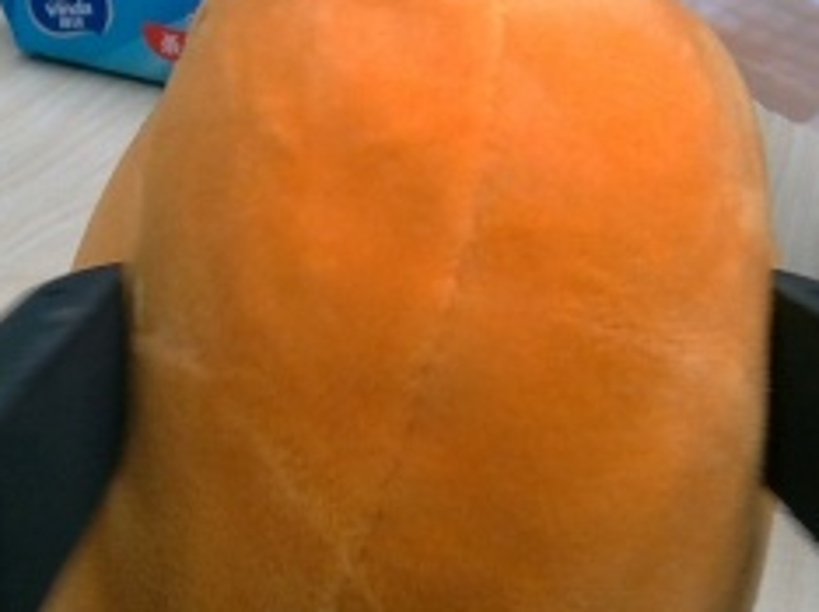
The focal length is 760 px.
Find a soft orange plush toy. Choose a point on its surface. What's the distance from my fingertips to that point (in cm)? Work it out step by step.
Where the fingertips would meet: pixel (425, 306), depth ≈ 11.4 cm
Soft orange plush toy: pixel (428, 222), depth ≈ 7.0 cm
Ahead = object depth - fingertip depth = 7.0 - 11.4 = -4.4 cm
Right of the fingertips ≈ -0.3 cm
Down from the fingertips ≈ -1.1 cm
Total distance = √(ahead² + right² + down²) = √((-4.4)² + (-0.3)² + (-1.1)²) = 4.5 cm
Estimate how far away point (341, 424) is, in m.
0.069
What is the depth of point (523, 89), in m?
0.072
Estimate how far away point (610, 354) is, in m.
0.071
